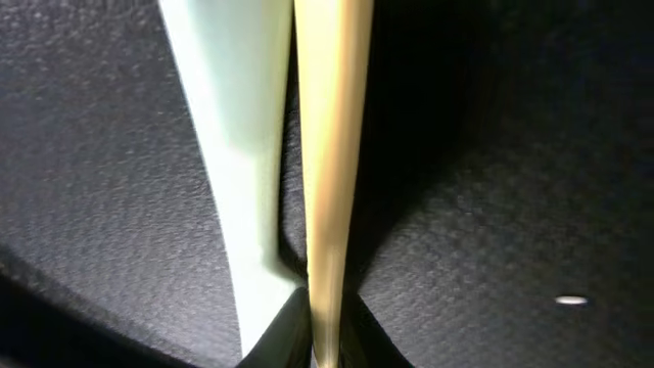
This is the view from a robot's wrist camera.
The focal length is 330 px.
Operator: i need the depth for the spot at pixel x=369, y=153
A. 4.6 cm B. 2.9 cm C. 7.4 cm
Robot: C
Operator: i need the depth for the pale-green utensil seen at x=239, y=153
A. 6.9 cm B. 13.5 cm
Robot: A
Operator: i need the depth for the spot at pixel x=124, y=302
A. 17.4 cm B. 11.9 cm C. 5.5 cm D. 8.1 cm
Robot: B
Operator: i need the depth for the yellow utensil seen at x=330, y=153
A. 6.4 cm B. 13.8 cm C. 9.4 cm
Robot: A
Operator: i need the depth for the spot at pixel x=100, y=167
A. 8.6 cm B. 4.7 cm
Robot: A
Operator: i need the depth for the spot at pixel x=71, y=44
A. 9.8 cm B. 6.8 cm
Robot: B
